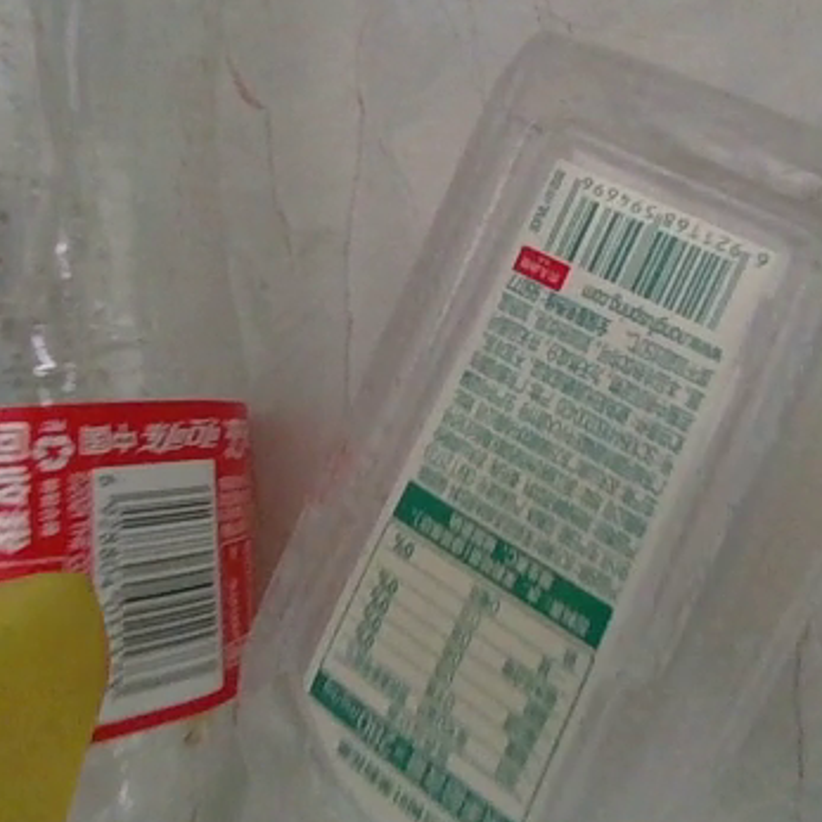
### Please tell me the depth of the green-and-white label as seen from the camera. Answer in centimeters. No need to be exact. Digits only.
10

